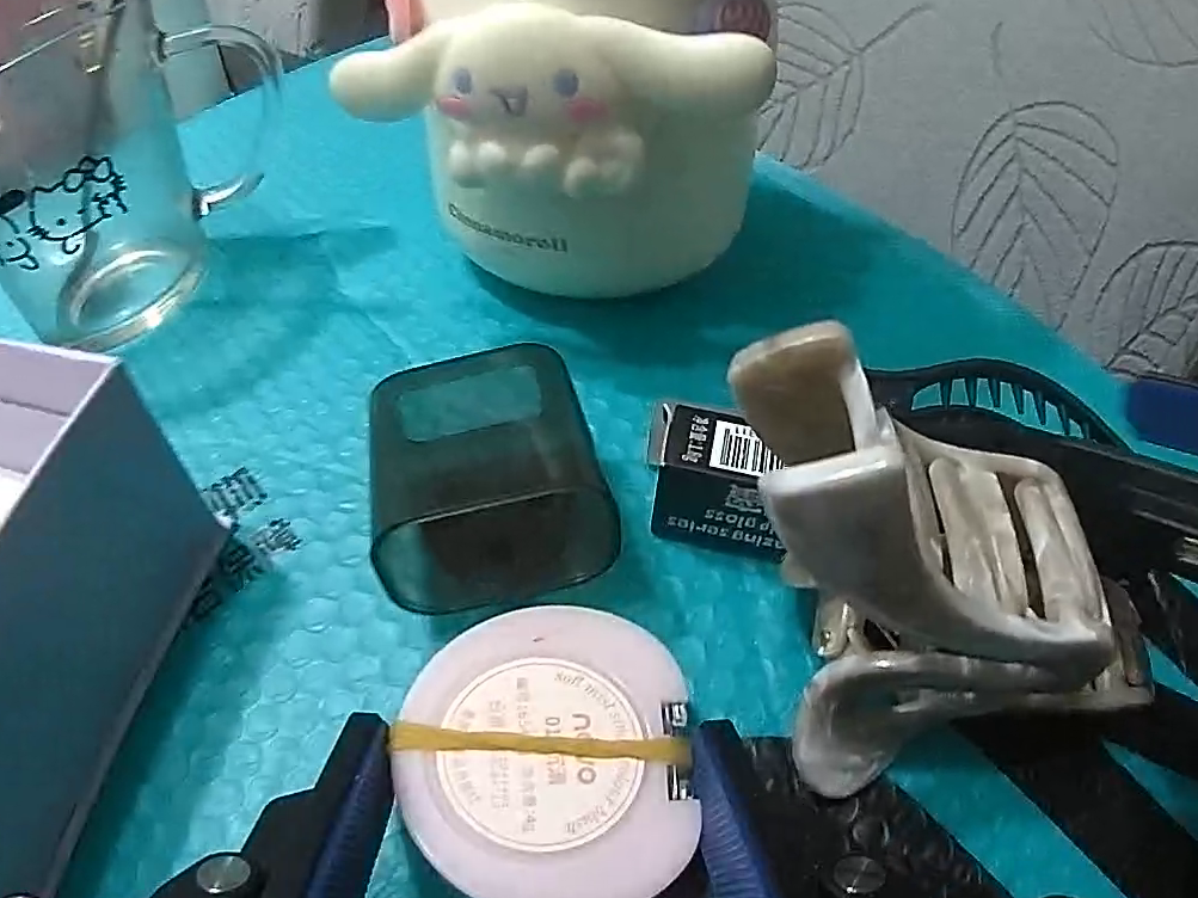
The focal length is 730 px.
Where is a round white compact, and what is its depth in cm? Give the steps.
Position in the image: (548, 689)
Edges: (395, 799), (686, 740)
Span in the image = √((686 − 395)² + (799 − 740)²) = 297 px
Physical span ≈ 4.8 cm
Depth = focal length × physical span / span in the image = 730 × 4.8 / 297 = 11.8 cm
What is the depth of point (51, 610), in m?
0.116
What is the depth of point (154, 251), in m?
0.197
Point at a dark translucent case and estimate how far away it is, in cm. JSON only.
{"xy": [489, 474], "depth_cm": 13.1}
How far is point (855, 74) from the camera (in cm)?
29.2
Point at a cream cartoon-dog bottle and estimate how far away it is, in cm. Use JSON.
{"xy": [584, 128], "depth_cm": 13.6}
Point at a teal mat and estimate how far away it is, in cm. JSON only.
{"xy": [298, 307], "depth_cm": 21.5}
